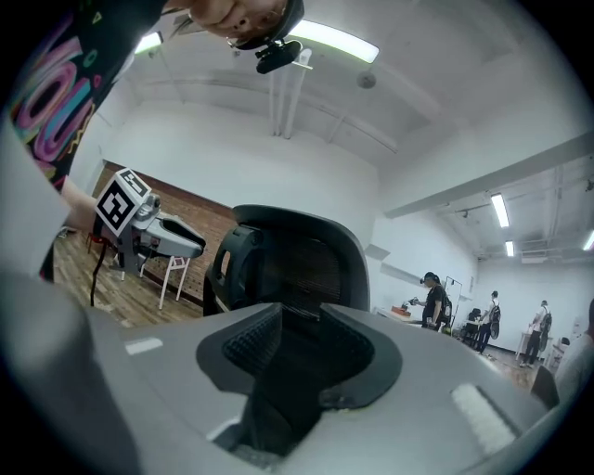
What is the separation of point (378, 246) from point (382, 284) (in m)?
0.675

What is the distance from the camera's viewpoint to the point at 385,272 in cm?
205.7

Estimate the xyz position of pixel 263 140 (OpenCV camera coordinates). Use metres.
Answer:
(-0.534, -1.441, 1.847)

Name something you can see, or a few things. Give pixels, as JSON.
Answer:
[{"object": "backrest", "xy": [297, 261]}]

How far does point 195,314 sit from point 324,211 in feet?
6.965

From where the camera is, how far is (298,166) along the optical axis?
6.317 ft

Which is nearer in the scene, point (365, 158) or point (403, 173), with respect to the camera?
point (403, 173)

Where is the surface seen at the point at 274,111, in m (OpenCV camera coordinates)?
(-0.324, -1.662, 1.501)

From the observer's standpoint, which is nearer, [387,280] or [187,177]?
[187,177]

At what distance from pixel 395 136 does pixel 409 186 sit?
0.884m

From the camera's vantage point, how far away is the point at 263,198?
5.857ft

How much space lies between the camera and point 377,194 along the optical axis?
2177 mm

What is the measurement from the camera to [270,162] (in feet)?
6.047

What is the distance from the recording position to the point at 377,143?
1796 millimetres

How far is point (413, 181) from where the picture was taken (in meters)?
1.419

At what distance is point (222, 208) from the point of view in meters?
1.744

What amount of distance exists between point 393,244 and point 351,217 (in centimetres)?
85.9

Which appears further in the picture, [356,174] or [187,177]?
[356,174]
